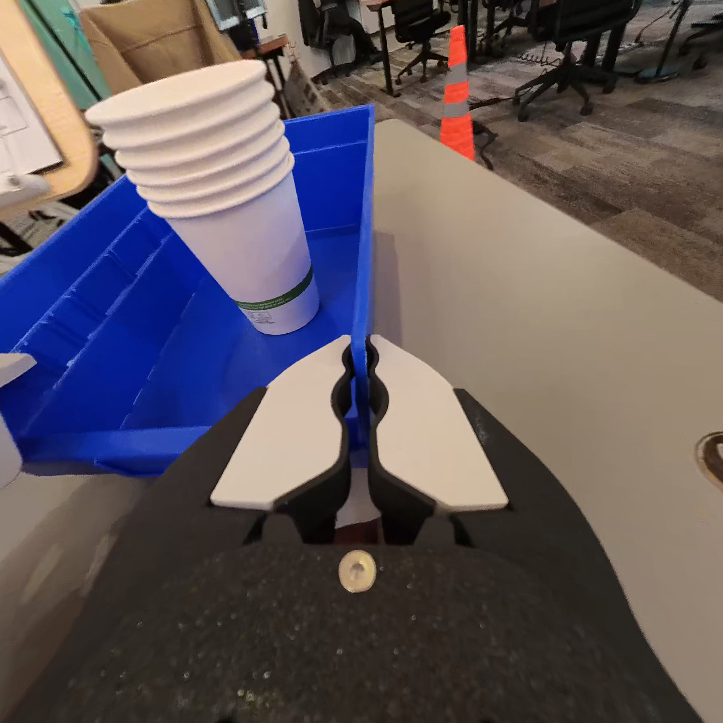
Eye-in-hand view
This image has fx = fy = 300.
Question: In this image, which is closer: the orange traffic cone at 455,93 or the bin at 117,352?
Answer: The bin

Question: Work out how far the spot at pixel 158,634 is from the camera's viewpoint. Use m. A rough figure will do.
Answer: Around 0.04 meters

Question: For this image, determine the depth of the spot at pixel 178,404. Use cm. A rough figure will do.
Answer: Around 22 centimeters

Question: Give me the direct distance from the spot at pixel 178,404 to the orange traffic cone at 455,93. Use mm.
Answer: Around 1732 millimeters

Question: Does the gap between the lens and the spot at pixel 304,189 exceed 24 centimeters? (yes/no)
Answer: Yes

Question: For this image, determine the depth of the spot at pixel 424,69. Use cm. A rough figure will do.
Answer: Around 361 centimeters

